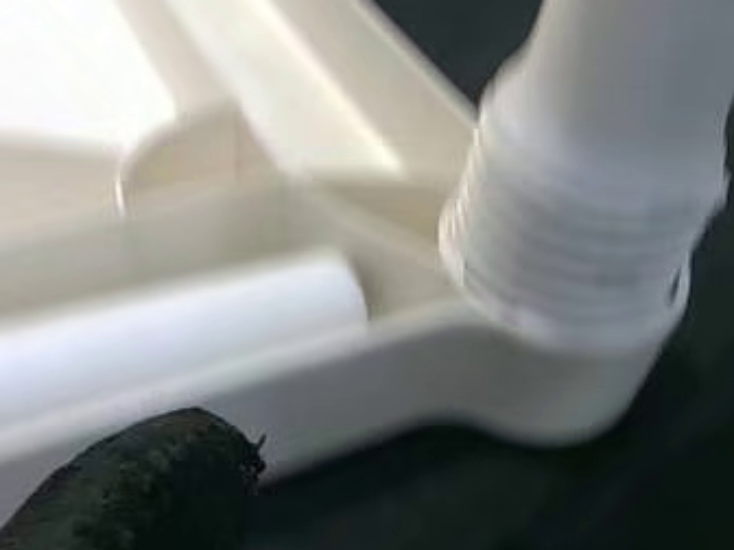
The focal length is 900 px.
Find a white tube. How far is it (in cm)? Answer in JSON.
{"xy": [590, 193], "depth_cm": 16.6}
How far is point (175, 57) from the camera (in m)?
0.253
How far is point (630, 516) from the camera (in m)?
0.185
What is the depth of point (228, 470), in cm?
9.3
